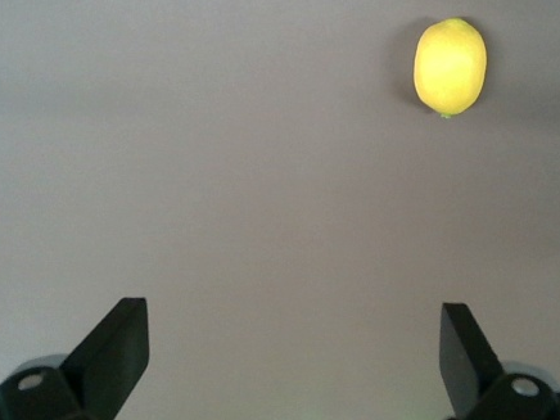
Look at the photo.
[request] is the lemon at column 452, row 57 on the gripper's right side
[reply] Yes
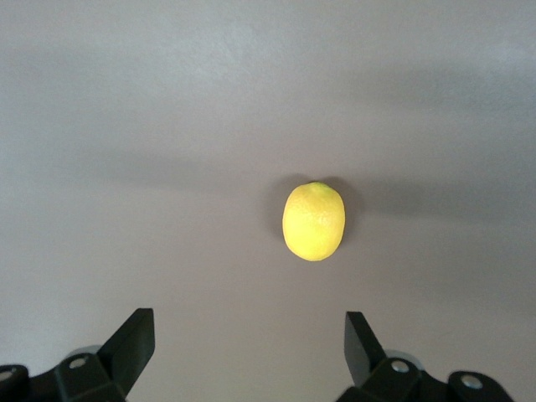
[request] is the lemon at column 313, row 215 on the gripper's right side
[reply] Yes
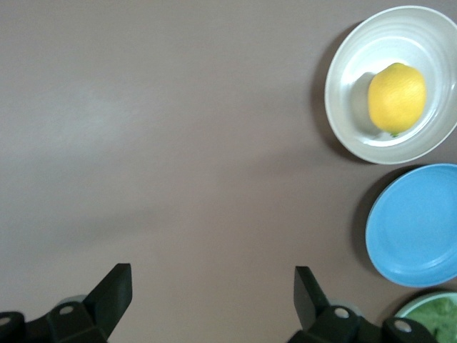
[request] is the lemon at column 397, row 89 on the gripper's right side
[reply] Yes
